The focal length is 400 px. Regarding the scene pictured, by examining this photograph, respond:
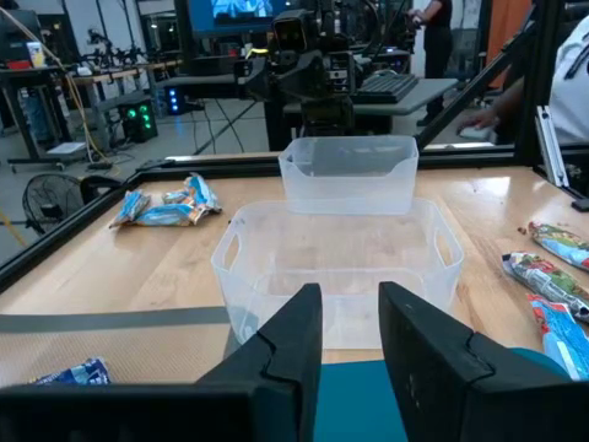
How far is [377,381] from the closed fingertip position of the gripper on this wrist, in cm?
20.4

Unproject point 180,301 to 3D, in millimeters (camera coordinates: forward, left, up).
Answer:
(417, 118, -84)

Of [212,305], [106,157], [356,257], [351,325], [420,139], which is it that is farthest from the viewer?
[106,157]

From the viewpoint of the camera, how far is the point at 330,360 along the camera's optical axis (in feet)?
1.069

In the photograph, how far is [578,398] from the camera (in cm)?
3.4

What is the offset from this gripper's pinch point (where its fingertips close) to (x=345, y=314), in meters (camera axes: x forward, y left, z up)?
(0.222, -0.029, -0.058)

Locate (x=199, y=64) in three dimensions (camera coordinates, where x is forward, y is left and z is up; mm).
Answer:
(1337, 315, 521)

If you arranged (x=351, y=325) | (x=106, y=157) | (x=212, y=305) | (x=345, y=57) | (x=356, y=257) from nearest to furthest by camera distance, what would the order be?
(x=351, y=325), (x=212, y=305), (x=356, y=257), (x=345, y=57), (x=106, y=157)

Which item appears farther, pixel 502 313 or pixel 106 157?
pixel 106 157

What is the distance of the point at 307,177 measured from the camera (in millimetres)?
573

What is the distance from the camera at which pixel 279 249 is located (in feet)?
1.637

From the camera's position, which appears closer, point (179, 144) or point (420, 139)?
point (420, 139)

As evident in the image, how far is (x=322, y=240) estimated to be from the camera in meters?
0.513

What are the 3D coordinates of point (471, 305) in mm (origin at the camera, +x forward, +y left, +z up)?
(368, -168, -80)

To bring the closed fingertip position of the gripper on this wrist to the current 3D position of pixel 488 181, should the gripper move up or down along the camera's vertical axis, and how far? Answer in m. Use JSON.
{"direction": "up", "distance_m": 0.088}

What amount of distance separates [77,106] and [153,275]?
4086 mm

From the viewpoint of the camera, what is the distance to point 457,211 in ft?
1.827

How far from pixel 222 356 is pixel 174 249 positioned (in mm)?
220

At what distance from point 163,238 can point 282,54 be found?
31.0cm

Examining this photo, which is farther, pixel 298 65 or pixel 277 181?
pixel 277 181

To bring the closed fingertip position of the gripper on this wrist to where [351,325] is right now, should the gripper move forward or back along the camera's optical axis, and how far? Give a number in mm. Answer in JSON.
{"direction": "forward", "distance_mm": 225}

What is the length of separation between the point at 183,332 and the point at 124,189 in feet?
1.489

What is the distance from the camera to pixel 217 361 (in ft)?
1.099

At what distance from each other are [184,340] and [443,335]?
329 mm

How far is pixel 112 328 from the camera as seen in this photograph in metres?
0.386

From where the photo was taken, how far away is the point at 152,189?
29.20 inches

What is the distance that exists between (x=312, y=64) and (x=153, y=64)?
4.374 meters
